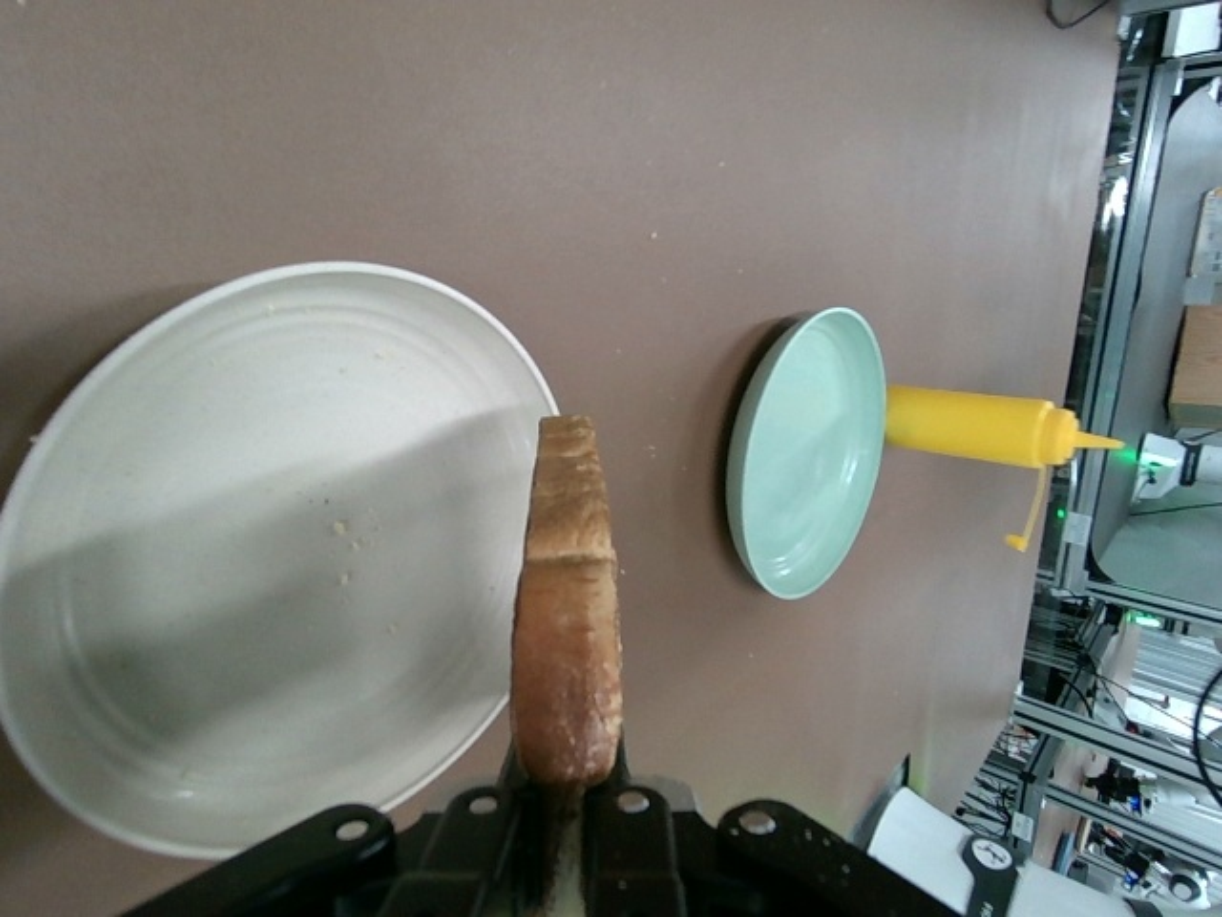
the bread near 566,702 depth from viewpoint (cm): 11.6
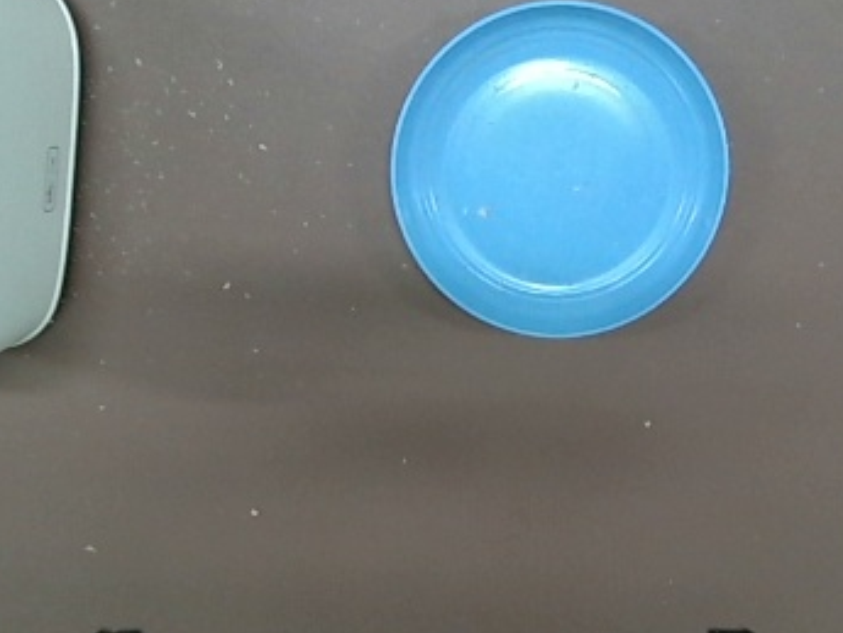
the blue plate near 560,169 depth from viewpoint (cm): 57.4
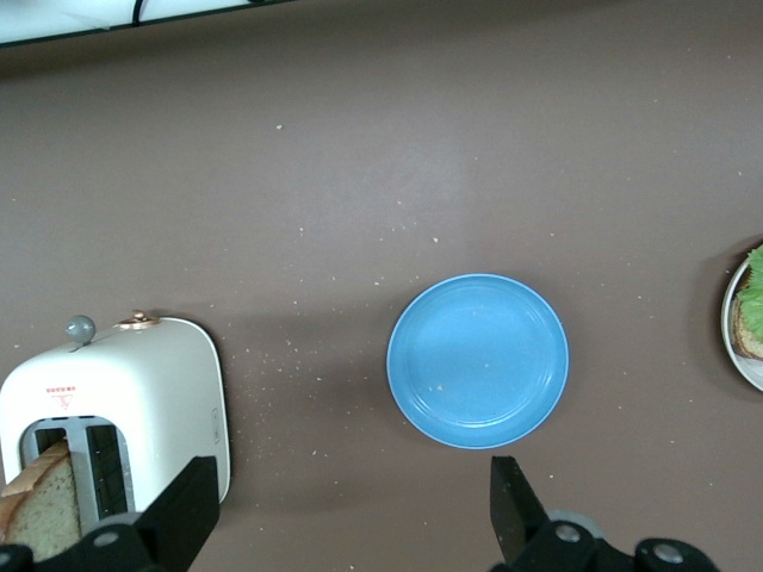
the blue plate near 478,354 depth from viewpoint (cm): 52.3
